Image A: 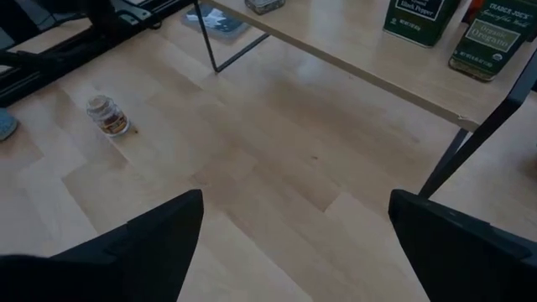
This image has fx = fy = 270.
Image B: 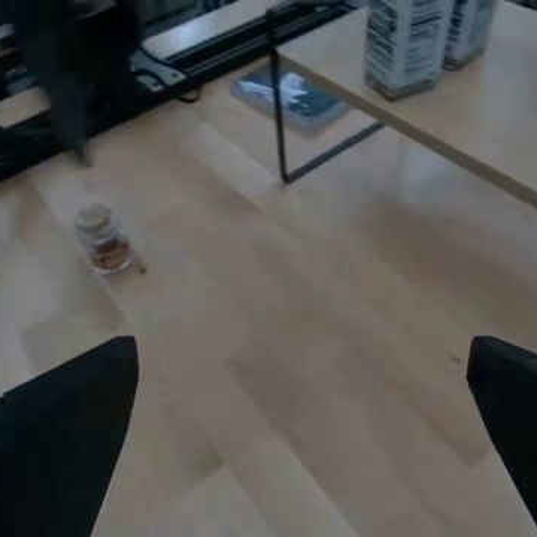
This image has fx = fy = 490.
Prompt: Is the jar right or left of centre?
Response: Left

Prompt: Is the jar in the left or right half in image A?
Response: Left

